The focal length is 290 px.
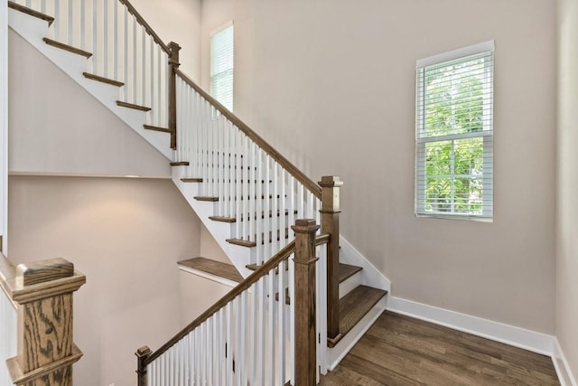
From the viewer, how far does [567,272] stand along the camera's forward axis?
1.83 meters

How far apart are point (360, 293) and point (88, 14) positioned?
4553mm

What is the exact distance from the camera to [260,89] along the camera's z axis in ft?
13.2

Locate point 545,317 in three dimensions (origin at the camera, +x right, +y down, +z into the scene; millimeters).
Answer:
(1953, 951, 2207)

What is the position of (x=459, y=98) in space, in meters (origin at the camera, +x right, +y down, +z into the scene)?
(1.49, -0.83, 2.53)

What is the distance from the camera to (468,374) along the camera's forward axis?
76.4 inches

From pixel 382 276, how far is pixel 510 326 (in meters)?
1.06

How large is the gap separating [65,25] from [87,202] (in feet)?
6.80

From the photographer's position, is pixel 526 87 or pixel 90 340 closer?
pixel 526 87

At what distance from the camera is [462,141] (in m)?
2.53

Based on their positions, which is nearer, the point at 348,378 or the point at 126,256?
the point at 348,378

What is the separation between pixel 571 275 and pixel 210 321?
2.35 meters

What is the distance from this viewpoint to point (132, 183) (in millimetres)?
3912

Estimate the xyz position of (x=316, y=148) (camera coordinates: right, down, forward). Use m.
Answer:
(0.33, -0.52, 3.43)

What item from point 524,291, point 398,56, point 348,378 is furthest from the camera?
point 398,56

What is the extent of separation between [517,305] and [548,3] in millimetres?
2306

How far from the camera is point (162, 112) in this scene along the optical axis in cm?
372

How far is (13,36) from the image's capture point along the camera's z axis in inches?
87.3

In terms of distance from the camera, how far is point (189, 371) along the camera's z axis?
2.31 metres

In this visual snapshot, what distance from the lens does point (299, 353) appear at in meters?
1.75

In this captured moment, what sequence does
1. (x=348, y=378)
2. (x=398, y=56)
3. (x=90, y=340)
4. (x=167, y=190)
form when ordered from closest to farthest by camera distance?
(x=348, y=378) → (x=398, y=56) → (x=90, y=340) → (x=167, y=190)

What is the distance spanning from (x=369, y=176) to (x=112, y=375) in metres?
4.04

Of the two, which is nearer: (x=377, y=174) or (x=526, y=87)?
(x=526, y=87)
